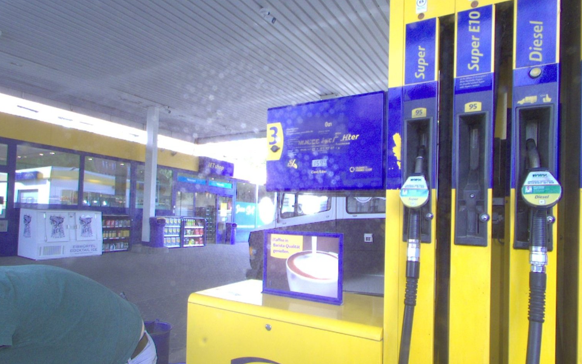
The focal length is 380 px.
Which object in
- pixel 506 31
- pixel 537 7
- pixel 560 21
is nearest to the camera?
pixel 537 7

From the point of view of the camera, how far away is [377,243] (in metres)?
5.34

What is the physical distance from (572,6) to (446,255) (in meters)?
4.10

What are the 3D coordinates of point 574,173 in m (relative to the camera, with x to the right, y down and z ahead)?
(0.86, -0.02, 1.22)

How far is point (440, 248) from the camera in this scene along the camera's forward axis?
4.94m

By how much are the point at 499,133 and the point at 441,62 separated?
0.31 m

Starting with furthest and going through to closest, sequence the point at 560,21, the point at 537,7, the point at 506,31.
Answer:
the point at 506,31 > the point at 560,21 > the point at 537,7

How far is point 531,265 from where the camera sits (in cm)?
443

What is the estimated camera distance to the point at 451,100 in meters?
1.18

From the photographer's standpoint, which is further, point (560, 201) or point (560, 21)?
point (560, 21)

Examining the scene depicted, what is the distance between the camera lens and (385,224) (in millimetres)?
1486

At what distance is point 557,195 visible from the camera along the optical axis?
3.75 ft

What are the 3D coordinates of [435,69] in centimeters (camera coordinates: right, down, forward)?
(51, -38, 140)

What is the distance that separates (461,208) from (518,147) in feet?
0.74

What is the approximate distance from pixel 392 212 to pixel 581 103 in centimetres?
64

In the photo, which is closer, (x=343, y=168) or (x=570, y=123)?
(x=570, y=123)

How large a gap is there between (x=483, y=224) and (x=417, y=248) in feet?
13.3

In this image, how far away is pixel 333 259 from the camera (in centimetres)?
566

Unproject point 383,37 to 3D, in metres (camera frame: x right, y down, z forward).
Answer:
(0.29, -0.42, 1.21)

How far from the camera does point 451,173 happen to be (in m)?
1.39

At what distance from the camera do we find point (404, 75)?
1.21m

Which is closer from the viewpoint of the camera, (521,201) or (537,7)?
(537,7)

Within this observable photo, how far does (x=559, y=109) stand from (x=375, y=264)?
4.31 m
